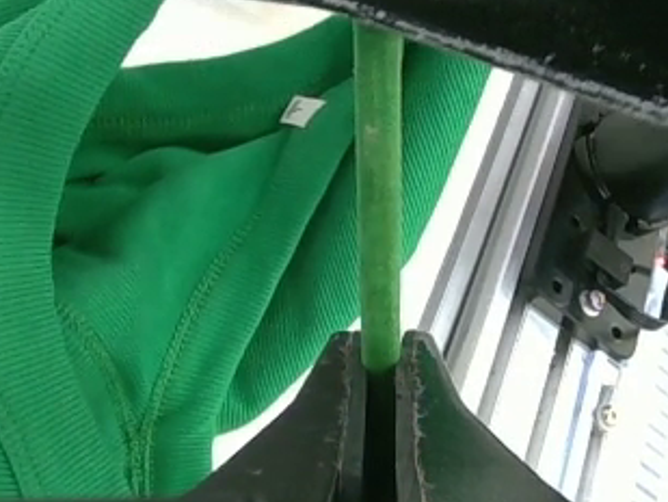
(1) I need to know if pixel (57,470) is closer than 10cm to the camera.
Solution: nope
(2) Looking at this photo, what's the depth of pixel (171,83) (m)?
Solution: 0.280
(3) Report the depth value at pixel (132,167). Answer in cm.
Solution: 27.3
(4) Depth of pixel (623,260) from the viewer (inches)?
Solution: 16.1
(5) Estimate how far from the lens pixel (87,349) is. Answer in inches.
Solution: 9.0
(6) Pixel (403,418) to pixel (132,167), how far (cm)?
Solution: 19.1
